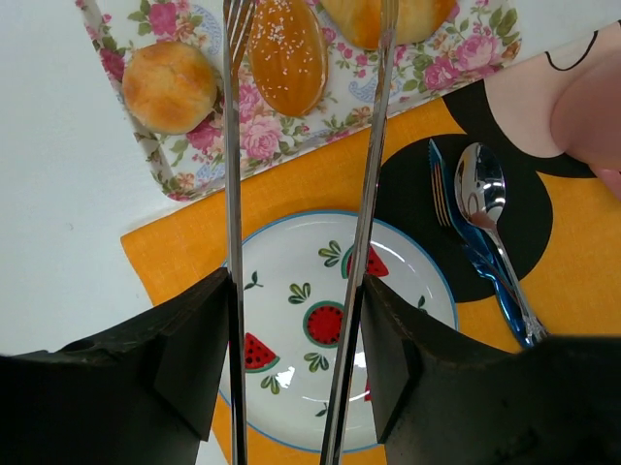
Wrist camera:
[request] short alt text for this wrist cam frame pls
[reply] Gripper above a watermelon-print plate and bread tray
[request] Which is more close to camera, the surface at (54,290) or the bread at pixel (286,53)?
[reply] bread at pixel (286,53)
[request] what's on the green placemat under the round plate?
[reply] The placemat is orange, not green.
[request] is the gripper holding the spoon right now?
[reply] No, the spoon is lying on the mat.
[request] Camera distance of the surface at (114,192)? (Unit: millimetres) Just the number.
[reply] 317
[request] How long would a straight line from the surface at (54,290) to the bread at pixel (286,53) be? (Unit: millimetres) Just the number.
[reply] 281
